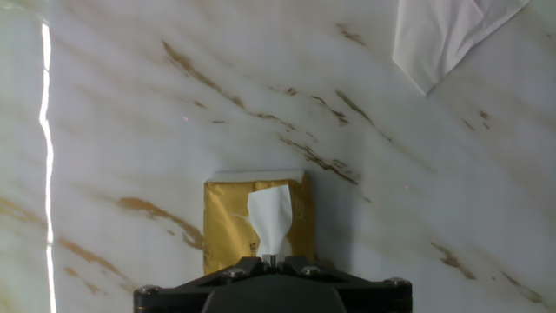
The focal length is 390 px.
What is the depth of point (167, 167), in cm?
37.6
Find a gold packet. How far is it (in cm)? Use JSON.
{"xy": [228, 221], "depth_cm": 32.4}
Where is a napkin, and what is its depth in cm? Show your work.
Location: (270, 216)
Opposite edges: (250, 222), (292, 218)
Size in the image = √((292 − 250)² + (222 − 218)²) = 42 px
Real size ≈ 3.4 cm
Depth = focal length × real size / size in the image = 390 × 3.4 / 42 = 31.6 cm
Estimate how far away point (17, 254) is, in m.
0.39
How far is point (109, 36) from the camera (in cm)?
36.7
